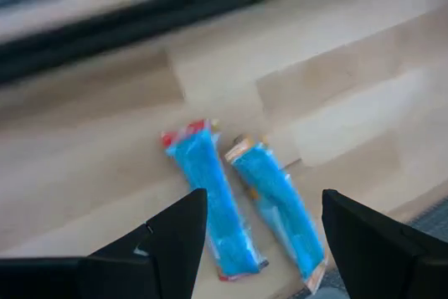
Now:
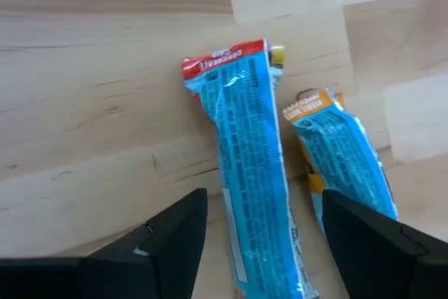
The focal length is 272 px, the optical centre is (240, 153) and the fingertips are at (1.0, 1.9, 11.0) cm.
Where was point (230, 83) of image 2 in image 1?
[190, 148]
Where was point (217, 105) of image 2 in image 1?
[184, 162]
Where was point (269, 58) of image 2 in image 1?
[211, 129]
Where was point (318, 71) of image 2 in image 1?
[245, 121]
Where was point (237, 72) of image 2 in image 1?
[193, 141]
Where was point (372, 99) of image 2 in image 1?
[283, 131]
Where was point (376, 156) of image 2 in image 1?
[285, 171]
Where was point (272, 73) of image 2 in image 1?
[213, 138]
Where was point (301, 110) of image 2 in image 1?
[236, 153]
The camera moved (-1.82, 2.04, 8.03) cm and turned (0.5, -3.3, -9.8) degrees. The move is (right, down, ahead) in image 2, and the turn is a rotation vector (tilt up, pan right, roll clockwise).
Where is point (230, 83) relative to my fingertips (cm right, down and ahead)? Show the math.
Same point in image 1: (190, 148)
Lens distortion: small
Corrected for the turn = (190, 148) rotated by (-0.5, 3.3, 9.8) degrees = (207, 143)
Shift in y = 143 - 83 = 60 px
Pixels from centre = 143 - 153 = -10 px
Depth = (focal length * move down - pixels from centre * move ahead) / shift = (272 * 2.04 - (-10) * 8.03) / 60 = (554.88 - (-80.3)) / 60 = 635.18 / 60 = 10.6 cm
Right of the camera = (x - centre x) * depth / focal length = (230 - 240) * 10.6 / 272 = -0.4 cm
Down from the camera = (y - centre y) * depth / focal length = (83 - 153) * 10.6 / 272 = -2.7 cm
Offset = (right, down, depth) - fingertips = (-0.4, -2.7, 10.6) - (1.0, 1.9, 11.0) = (-1.4, -4.6, -0.4) cm
Between the fingers? no
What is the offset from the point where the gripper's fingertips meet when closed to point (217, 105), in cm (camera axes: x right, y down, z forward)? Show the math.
Same point in image 1: (184, 162)
Lens distortion: small
Corrected for the turn = (184, 162) rotated by (-0.5, 3.3, 9.8) degrees = (199, 156)
Shift in y = 156 - 105 = 51 px
Pixels from centre = 156 - 153 = 3 px
Depth = (focal length * move down - pixels from centre * move ahead) / shift = (272 * 2.04 - 3 * 8.03) / 51 = (554.88 - 24.09) / 51 = 530.79 / 51 = 10.4 cm
Right of the camera = (x - centre x) * depth / focal length = (217 - 240) * 10.4 / 272 = -0.9 cm
Down from the camera = (y - centre y) * depth / focal length = (105 - 153) * 10.4 / 272 = -1.8 cm
Offset = (right, down, depth) - fingertips = (-0.9, -1.8, 10.4) - (1.0, 1.9, 11.0) = (-1.9, -3.7, -0.6) cm
Between the fingers? no
